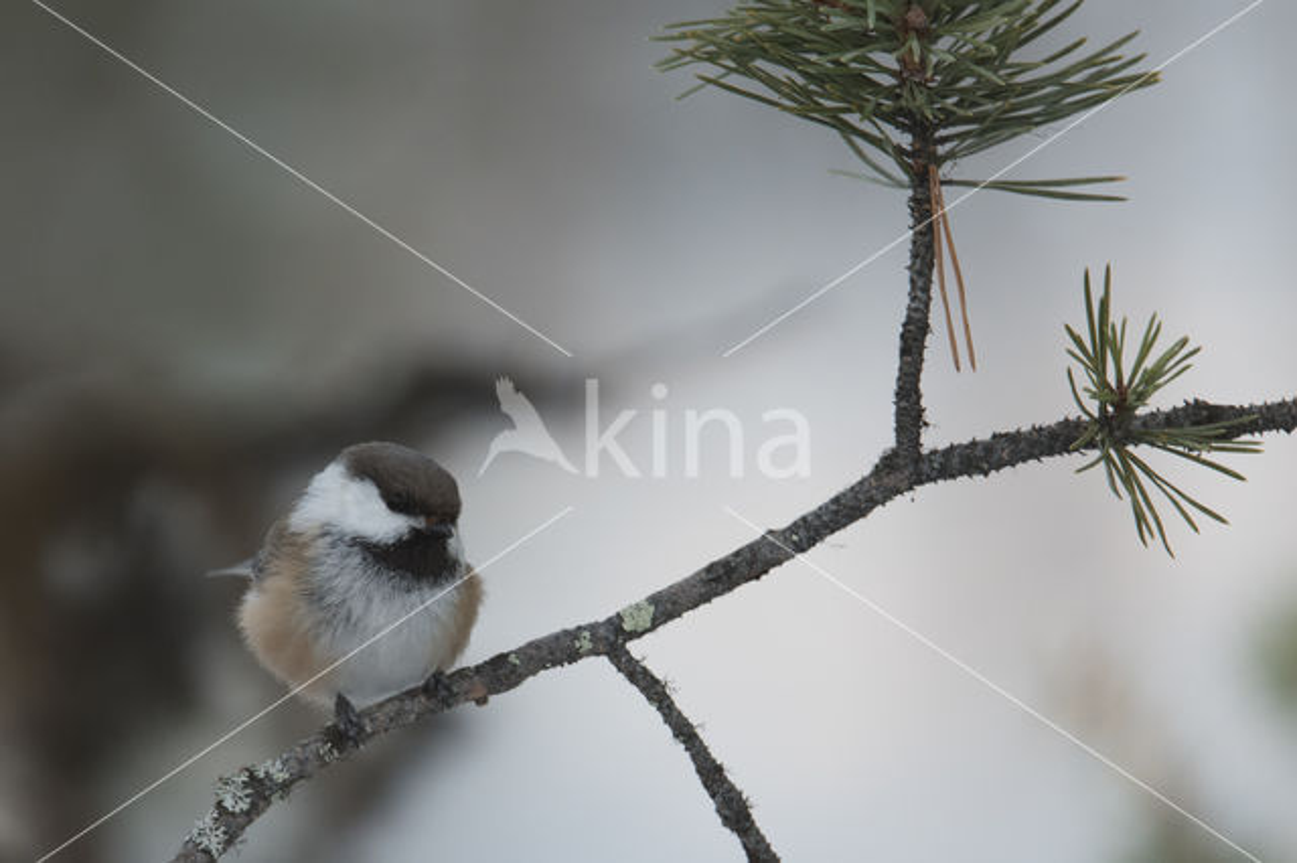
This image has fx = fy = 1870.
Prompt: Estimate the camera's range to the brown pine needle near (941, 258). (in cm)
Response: 40 centimetres

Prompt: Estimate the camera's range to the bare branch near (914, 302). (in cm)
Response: 38 centimetres

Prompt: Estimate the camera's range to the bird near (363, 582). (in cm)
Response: 52 centimetres

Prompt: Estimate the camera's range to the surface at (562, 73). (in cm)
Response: 68 centimetres

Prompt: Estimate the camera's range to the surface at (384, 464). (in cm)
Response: 51 centimetres

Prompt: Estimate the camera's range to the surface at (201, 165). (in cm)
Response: 66 centimetres

